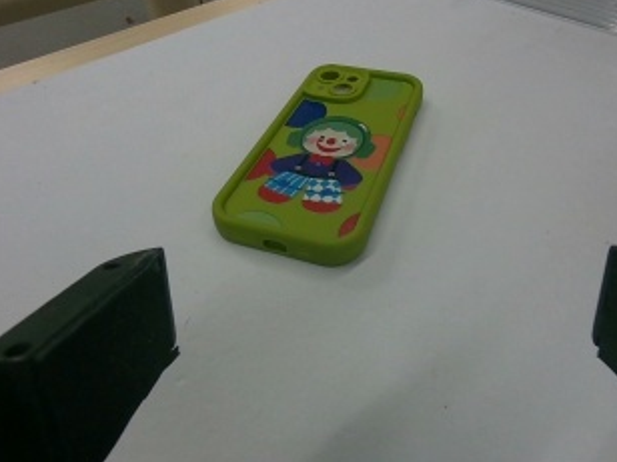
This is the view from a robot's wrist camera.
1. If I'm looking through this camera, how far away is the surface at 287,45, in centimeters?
33.6 cm.
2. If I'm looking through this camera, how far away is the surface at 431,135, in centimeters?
24.9 cm.
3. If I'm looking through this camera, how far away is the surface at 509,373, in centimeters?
15.2 cm.
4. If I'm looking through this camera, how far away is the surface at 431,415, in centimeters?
14.6 cm.
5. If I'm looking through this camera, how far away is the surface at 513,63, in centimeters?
29.7 cm.
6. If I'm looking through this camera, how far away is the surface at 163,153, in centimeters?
25.5 cm.
